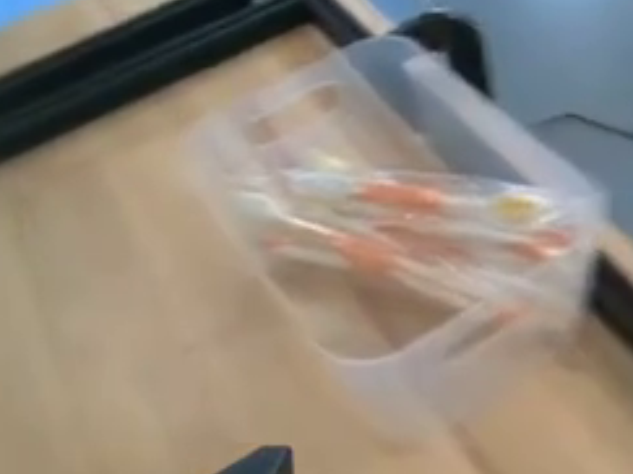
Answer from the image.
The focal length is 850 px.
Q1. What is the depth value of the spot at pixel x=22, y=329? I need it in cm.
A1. Looks like 50.7 cm.

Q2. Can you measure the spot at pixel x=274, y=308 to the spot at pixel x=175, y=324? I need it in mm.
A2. About 57 mm.

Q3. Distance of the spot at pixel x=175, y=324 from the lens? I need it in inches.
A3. Roughly 18.9 in from the viewpoint.

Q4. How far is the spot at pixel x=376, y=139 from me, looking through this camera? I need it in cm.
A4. It's roughly 49.7 cm from the lens.

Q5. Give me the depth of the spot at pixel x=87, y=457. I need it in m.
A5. Looks like 0.432 m.

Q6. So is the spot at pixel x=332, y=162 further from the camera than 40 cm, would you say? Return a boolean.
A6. True

